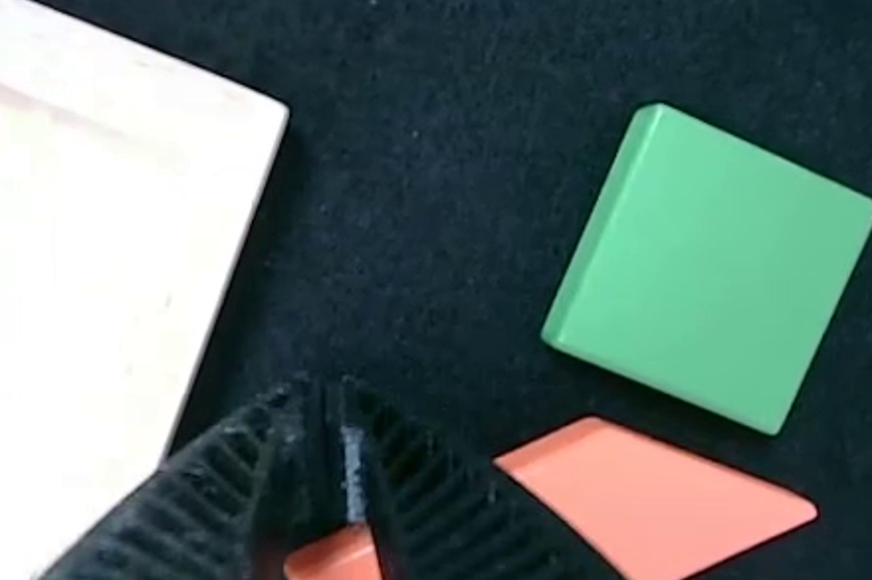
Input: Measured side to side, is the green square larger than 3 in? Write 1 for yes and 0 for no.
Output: 0
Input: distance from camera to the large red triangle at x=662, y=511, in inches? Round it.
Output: 5 in
